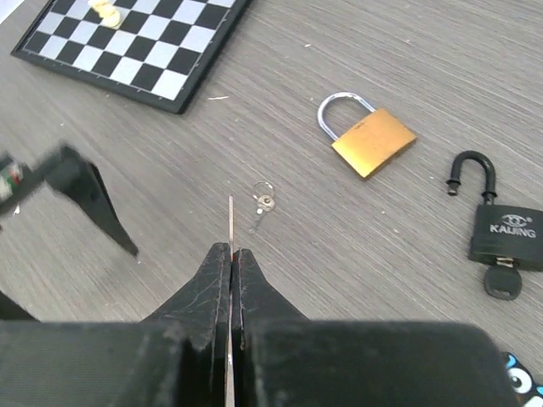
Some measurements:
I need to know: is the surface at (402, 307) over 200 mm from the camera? Yes
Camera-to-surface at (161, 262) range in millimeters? It's roughly 427 mm from the lens.
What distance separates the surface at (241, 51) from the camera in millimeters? Somewhere near 507 mm.
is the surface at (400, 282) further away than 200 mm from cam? Yes
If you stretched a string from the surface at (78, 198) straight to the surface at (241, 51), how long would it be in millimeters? Just about 337 mm.
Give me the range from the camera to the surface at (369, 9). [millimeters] 491 mm or so.
